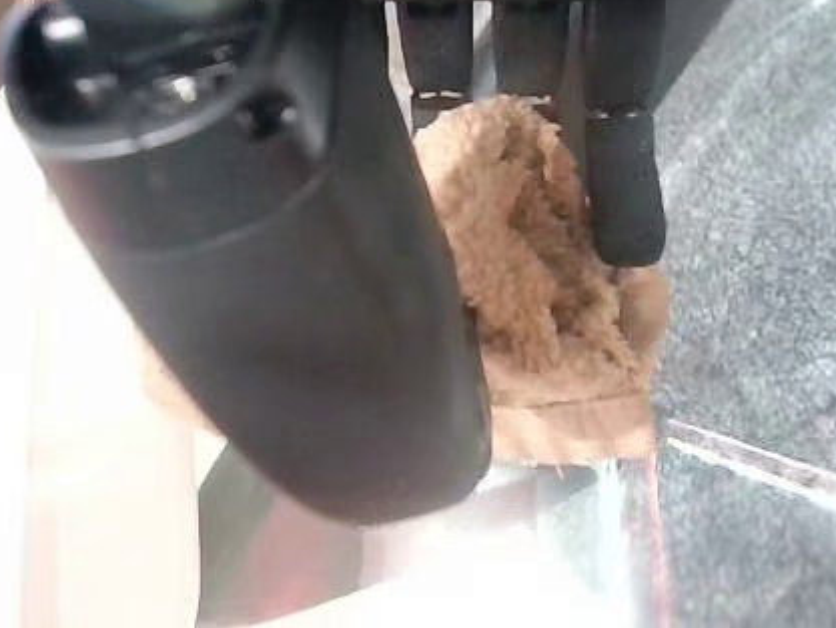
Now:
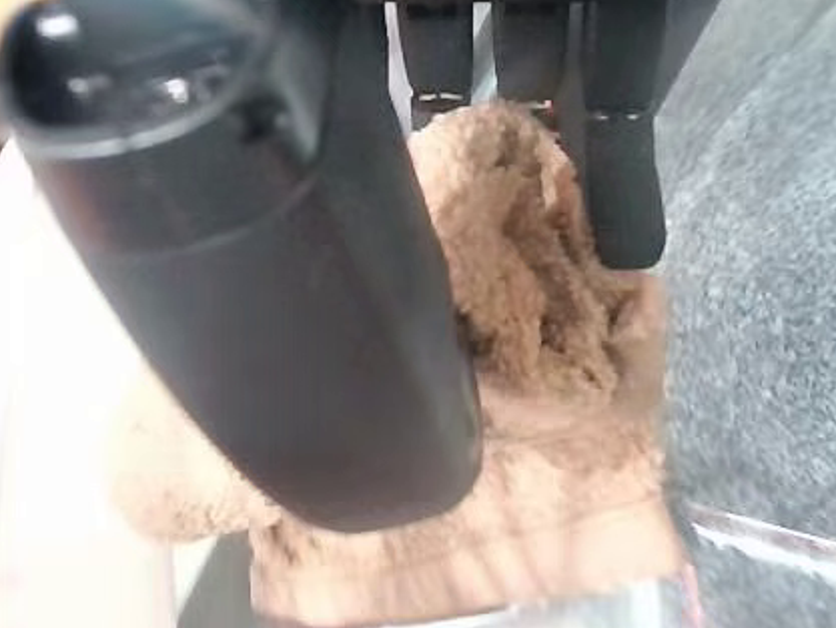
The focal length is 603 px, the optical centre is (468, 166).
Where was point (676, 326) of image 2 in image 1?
[673, 265]
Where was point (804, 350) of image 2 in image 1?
[795, 297]
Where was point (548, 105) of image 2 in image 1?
moved
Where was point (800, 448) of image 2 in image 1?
[778, 385]
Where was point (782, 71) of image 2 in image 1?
[812, 20]
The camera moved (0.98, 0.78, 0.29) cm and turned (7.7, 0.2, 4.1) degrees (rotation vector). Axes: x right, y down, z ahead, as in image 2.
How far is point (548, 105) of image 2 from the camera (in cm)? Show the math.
Match in image 1: it moved, so can't triangulate
Depth ≈ 13.1 cm
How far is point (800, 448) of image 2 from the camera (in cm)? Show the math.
Match in image 1: (778, 385)
Lens distortion: small
With the camera's turn undone = (778, 385) rotated by (-7.7, -0.2, -4.1) degrees = (812, 457)
Shift in x = 812 - 800 = 12 px
Pixels from centre = 812 - 468 = 344 px
Depth = (focal length × move right - pixels from centre × move ahead) / shift = (603 × 0.98 - 344 × 0.29) / 12 = (590.94 - 99.76) / 12 = 491.18 / 12 = 40.9 cm
